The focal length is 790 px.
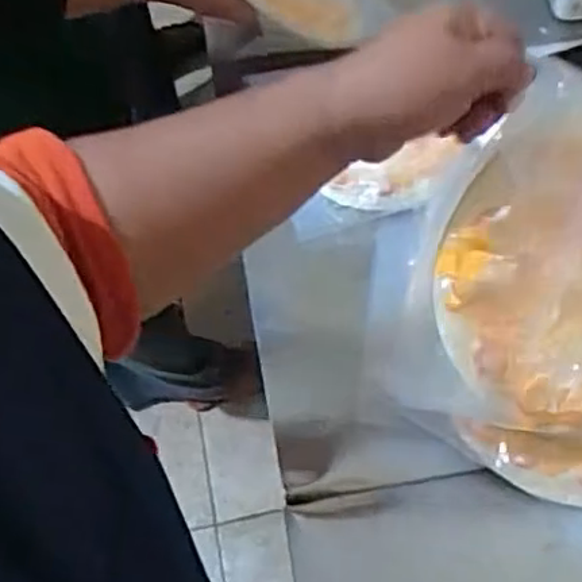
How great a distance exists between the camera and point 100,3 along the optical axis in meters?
0.737

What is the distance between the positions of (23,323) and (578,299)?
334 mm

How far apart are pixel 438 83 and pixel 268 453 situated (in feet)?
3.364

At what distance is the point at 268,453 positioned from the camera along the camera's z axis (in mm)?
1353

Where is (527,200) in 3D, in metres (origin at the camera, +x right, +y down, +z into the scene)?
(0.139, -0.052, 0.463)

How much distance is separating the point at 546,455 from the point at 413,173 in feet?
0.884

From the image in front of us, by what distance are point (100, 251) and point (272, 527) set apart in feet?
3.089

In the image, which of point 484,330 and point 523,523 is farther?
point 523,523

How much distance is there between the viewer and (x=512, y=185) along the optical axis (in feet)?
1.507

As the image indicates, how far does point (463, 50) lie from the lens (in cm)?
40.9

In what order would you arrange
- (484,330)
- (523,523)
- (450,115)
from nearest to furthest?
(450,115)
(484,330)
(523,523)

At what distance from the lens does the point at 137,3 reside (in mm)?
744

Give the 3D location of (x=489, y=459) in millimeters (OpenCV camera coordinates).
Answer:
(137, 116, 526)

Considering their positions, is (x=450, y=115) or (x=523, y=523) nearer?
(x=450, y=115)

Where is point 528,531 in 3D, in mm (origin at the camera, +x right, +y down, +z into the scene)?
(198, 200, 629)

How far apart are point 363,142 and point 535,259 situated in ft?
0.433

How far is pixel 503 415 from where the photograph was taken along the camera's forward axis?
0.478 m

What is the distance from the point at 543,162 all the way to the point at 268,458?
97.1cm

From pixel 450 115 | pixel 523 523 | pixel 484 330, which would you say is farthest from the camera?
pixel 523 523

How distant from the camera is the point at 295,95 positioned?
0.427 m

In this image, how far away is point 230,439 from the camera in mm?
1362

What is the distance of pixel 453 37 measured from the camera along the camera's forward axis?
0.411 m

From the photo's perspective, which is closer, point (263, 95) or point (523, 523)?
point (263, 95)
